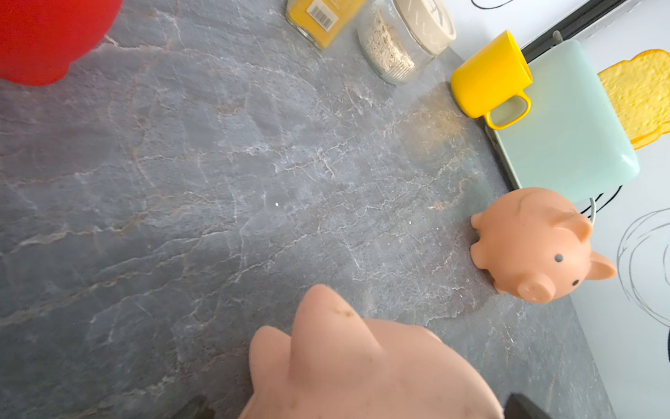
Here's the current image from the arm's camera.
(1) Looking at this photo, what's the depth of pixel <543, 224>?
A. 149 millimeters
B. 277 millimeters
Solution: B
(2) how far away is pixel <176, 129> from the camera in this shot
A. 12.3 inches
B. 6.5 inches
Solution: B
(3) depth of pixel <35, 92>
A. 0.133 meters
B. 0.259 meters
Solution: A
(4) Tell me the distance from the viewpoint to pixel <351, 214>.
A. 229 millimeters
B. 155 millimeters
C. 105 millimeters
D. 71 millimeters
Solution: A
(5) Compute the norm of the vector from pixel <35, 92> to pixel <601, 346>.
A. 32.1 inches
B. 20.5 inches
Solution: A
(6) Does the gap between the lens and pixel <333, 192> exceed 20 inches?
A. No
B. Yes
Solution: A
